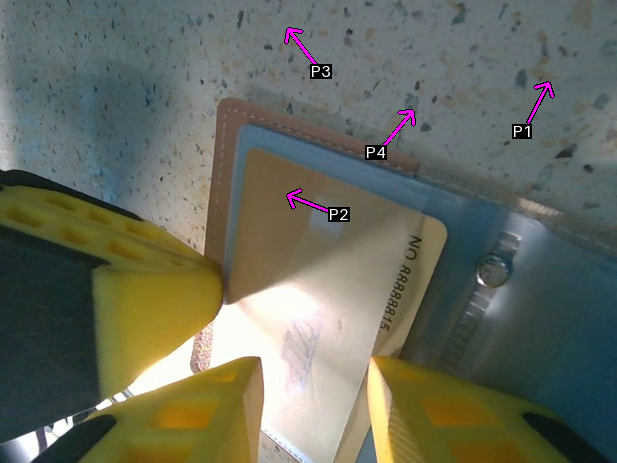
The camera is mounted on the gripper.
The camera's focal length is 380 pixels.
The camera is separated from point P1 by 6.6 cm.
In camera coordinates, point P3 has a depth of 9.4 cm.
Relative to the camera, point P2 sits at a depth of 10.3 cm.
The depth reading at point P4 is 8.1 cm.
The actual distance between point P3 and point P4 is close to 3.9 cm.
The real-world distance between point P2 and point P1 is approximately 6.3 cm.
